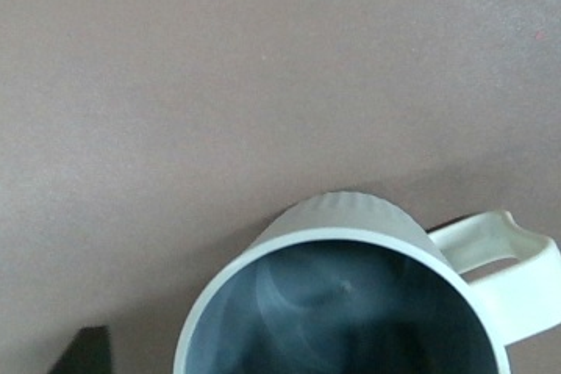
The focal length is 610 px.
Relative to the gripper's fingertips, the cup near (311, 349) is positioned 2cm to the right, 2cm down and 4cm forward.
